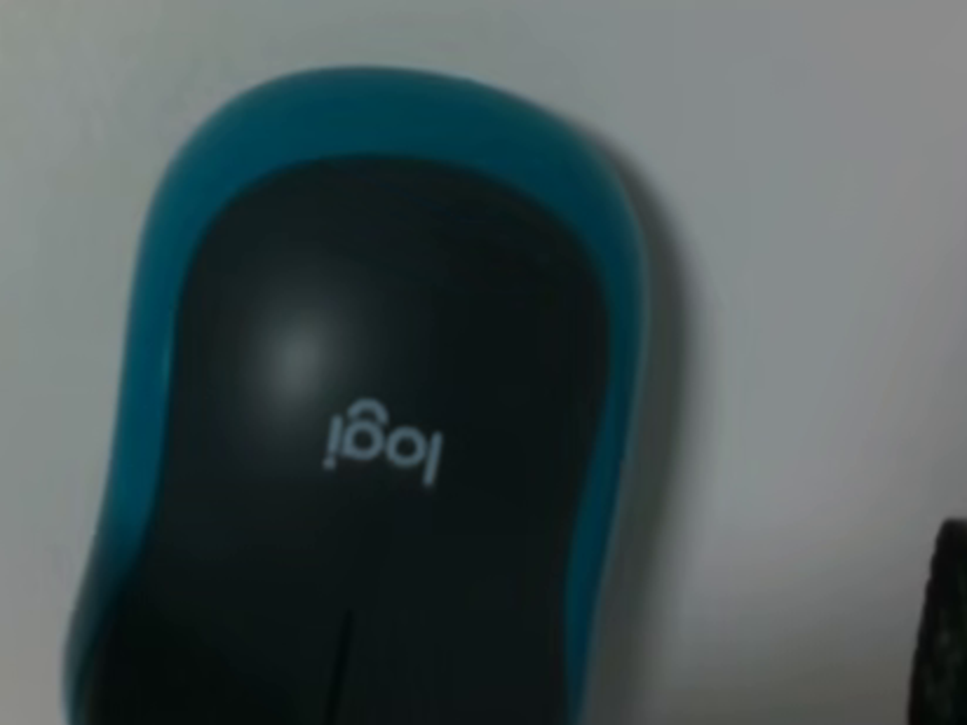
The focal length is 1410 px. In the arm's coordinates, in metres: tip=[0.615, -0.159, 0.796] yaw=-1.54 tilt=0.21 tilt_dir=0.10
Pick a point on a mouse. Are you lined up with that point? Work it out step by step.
Mouse: pixel (332, 629)
Going straight down, the gripper lands at: (364, 575)
Error right in the picture ≈ -0.003 m
Error up in the picture ≈ -0.006 m
Picture right, in the arm's axes = (cos(yaw), sin(yaw)) = (cos(-1.54), sin(-1.54)) = (0.031, -1.000)
Picture up, in the arm's axes = (-sin(yaw), cos(yaw)) = (1.000, 0.031)
Move = error right · picture right + error up · picture up = -0.003 · (0.031, -1.000) + (-0.006) · (1.000, 0.031) = (-0.006, 0.003) m
Goal = tip + move = (0.615, -0.159) + (-0.006, 0.003) = (0.609, -0.156) m
Length of the move = √((-0.006)² + 0.003²) = 0.007 m
Lined up (within 0.02 m)? 0.007 < 0.02, so yes
